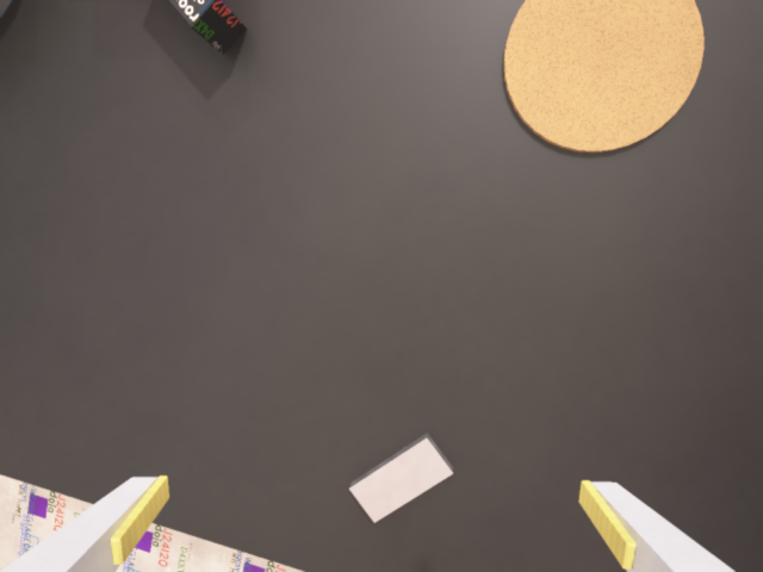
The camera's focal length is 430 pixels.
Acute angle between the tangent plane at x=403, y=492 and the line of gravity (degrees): 90°
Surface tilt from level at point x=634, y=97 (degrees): 0°
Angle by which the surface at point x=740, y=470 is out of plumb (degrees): 90°
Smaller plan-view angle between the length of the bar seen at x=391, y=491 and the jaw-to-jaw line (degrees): 38°
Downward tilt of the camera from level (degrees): 80°
